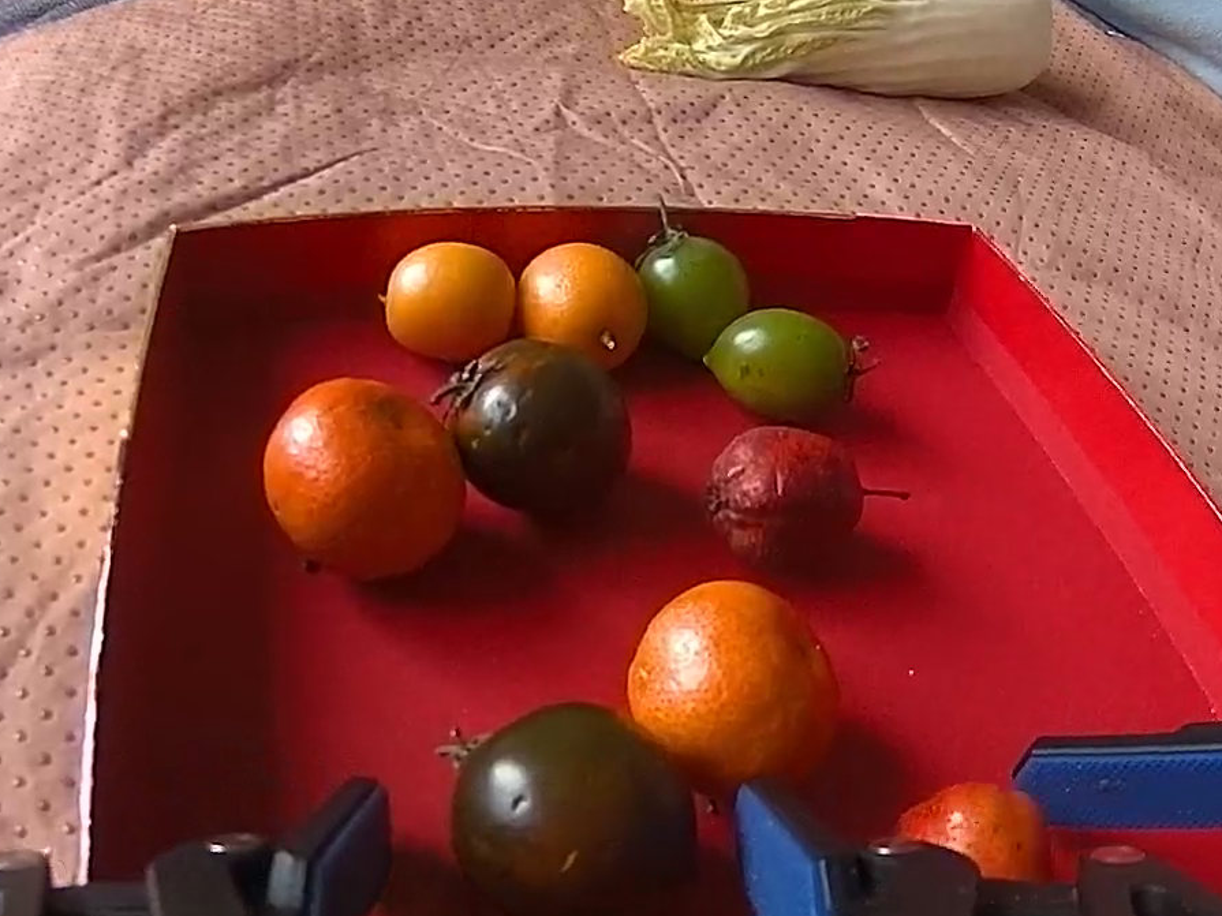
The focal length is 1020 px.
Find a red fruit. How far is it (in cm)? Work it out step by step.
Position in the image: (787, 498)
Edges: (749, 430), (837, 545)
Size in the image = sqrt((837 - 749)^2 + (545 - 430)^2) = 145 px
Real size: about 3.1 cm
Distance from the camera = focal length * real size / size in the image = 1020 * 3.1 / 145 = 21.8 cm
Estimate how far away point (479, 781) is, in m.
0.15
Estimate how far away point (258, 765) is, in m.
0.18
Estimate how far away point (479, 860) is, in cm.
14.4
